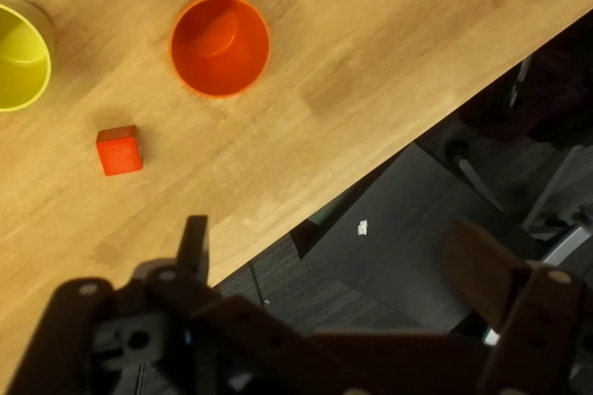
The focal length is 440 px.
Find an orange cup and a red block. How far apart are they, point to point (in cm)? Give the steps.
Orange cup: at (220, 47), depth ≈ 41.2 cm
Red block: at (121, 151), depth ≈ 41.8 cm
Difference in the image plane ≈ 13.5 cm
Depth difference = 41.8 - 41.2 = 0.6 cm
Distance = √(difference in the image plane² + depth difference²) = √(13.5² + 0.6²) = 13.5 cm
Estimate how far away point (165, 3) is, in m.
0.389
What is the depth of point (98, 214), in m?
0.482
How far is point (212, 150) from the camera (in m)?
0.467
